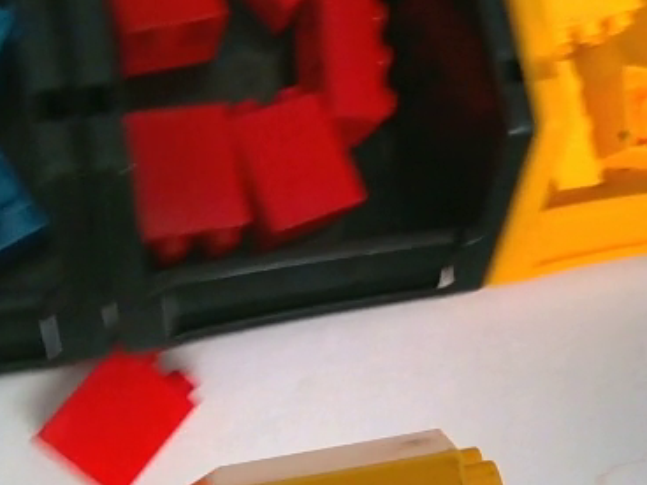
* **sensor-to-loose red brick at [120, 422] distance:** 207 millimeters
* **Euclidean distance the loose red brick at [120, 422] to the point at [605, 160]:** 192 millimeters
* **shallower of the point at [489, 429] and the point at [148, 7]:** The point at [148, 7]
